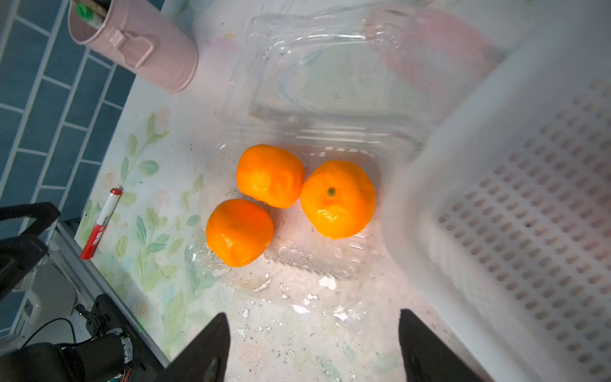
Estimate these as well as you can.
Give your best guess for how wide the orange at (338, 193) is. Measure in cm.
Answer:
The breadth of the orange at (338, 193) is about 7.0 cm.
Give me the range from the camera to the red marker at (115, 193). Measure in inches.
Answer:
The distance between the lens and the red marker at (115, 193) is 15.4 in.
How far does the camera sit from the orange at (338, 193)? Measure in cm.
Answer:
The depth of the orange at (338, 193) is 20.5 cm.
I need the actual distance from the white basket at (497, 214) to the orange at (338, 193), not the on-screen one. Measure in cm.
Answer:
A string stretched from the white basket at (497, 214) to the orange at (338, 193) would measure 15.5 cm.
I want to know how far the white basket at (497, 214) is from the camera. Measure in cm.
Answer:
The z-distance from the camera to the white basket at (497, 214) is 20.7 cm.
